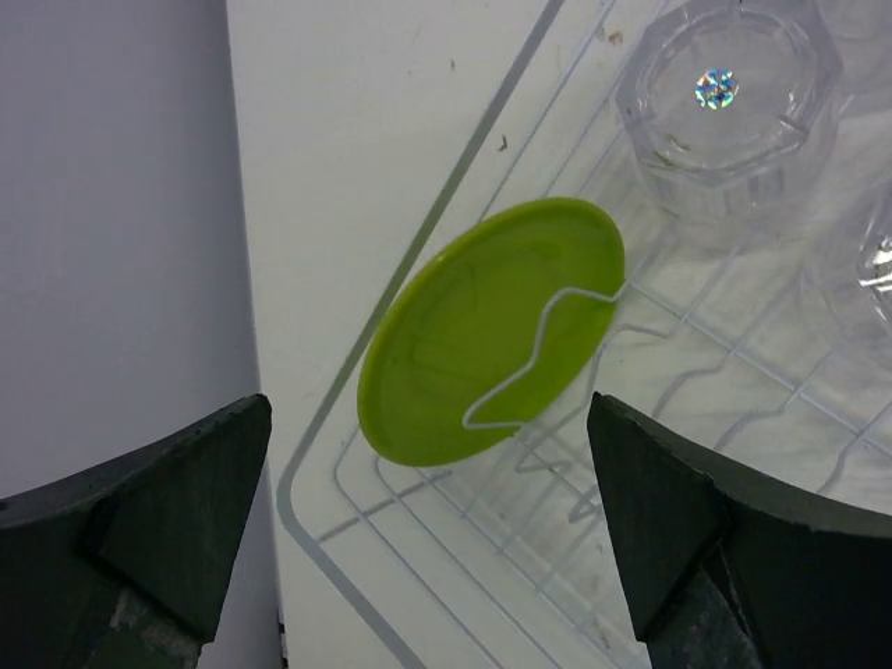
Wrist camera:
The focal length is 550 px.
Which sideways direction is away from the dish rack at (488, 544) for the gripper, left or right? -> left
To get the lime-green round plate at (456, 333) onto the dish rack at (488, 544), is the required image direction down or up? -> down
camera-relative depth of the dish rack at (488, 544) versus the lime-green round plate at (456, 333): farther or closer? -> farther
